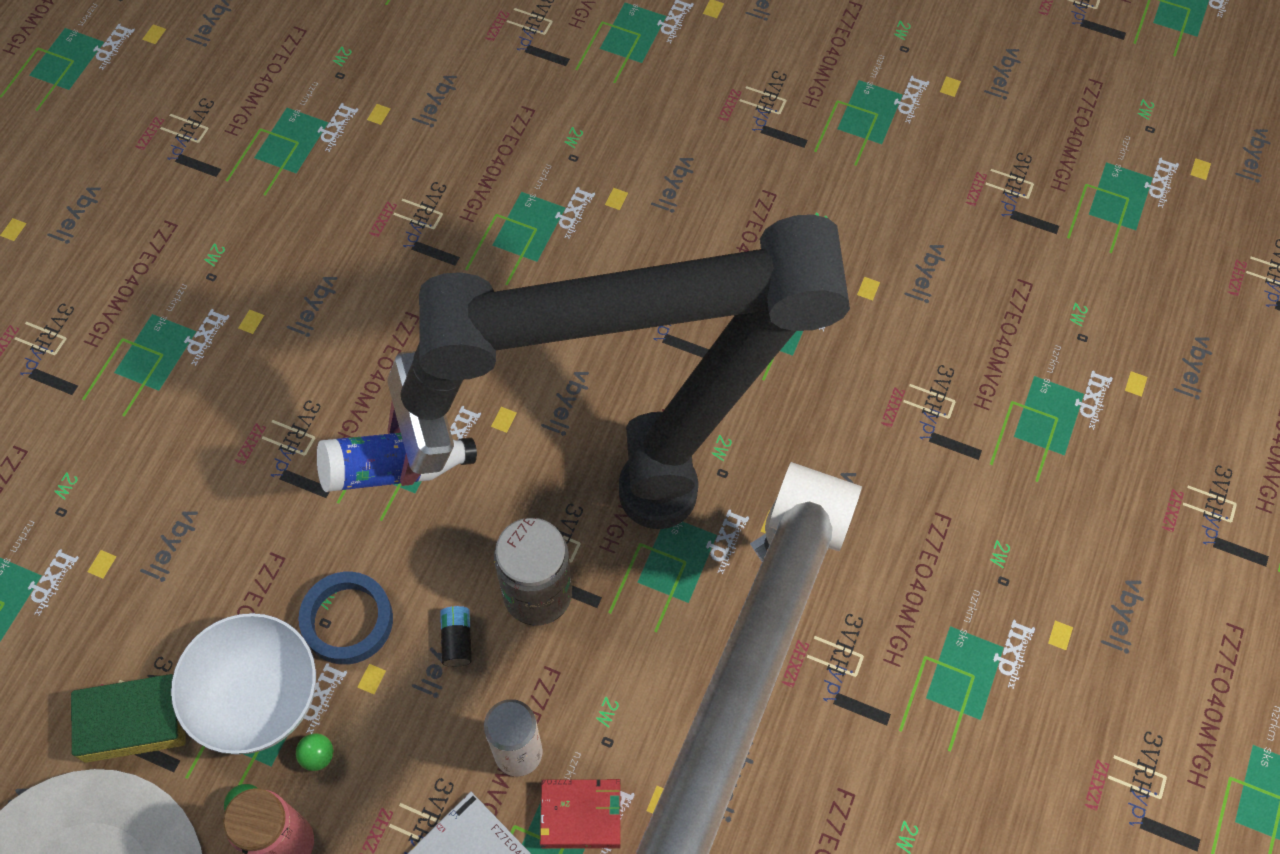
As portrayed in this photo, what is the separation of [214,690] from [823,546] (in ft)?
2.420

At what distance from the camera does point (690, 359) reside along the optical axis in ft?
5.833

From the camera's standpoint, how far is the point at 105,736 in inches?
60.30

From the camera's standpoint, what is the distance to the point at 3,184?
1.879m

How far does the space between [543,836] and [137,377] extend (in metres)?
0.761

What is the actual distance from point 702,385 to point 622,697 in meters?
0.394

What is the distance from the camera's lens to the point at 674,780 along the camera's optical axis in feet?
3.481

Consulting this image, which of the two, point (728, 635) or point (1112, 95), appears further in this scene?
point (1112, 95)

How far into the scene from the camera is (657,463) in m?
1.558

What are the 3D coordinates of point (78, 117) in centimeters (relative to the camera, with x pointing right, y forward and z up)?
(-76.0, 192.7, 41.9)

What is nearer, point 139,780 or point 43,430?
point 139,780

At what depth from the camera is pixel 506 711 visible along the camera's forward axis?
1450 millimetres

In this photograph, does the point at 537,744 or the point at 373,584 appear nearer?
the point at 537,744

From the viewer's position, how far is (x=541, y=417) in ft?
5.713

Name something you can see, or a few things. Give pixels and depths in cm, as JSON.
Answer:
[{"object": "ball", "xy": [314, 752], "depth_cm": 152.5}, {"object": "jar", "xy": [533, 571], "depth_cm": 150.1}]

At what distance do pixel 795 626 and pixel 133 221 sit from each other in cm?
111.7

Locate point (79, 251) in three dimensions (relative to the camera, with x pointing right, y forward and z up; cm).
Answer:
(-72.3, 183.6, 22.6)

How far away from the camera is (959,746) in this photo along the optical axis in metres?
1.574
